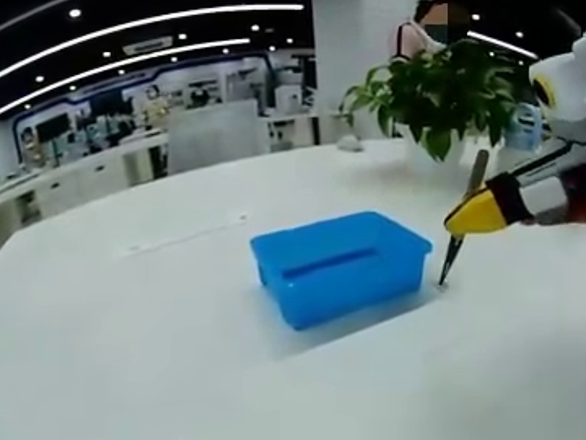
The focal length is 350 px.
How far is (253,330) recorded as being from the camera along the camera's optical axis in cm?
32.5

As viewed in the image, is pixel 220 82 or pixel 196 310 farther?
pixel 220 82

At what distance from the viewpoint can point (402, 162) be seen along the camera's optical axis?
36.54 inches

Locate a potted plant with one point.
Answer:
(441, 90)

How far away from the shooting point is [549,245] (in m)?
0.433

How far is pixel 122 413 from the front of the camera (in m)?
0.233

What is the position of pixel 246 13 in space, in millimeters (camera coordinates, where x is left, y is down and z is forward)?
(684, -3007, 4301)

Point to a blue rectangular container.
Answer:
(342, 266)

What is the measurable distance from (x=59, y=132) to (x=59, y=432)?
4.576 m

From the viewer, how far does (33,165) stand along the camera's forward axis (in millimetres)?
3561

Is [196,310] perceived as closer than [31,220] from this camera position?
Yes

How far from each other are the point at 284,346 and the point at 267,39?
17.030 ft

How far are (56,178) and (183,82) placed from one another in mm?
3014

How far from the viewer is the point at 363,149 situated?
112.6 cm

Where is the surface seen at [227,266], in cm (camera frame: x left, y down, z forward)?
(8.9, 6.1, 45.4)

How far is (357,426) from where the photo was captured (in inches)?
8.21

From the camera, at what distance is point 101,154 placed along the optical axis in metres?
2.349

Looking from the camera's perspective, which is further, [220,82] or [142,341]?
[220,82]

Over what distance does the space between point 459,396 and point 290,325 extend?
0.169 m
